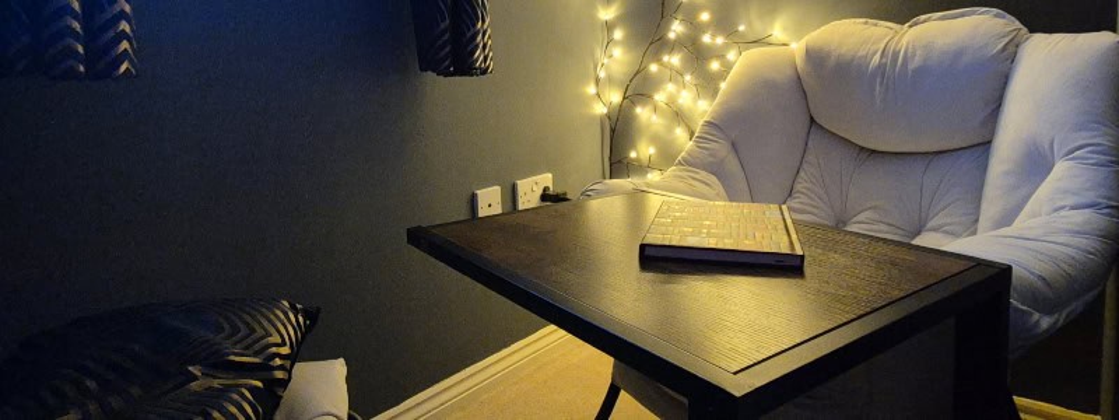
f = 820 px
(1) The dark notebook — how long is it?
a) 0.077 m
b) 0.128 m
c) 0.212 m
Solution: c)
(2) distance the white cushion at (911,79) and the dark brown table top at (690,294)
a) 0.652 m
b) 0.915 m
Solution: b)
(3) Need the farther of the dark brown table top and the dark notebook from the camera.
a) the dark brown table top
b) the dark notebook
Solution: b)
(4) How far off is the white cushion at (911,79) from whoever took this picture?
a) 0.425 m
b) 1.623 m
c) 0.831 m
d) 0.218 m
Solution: b)
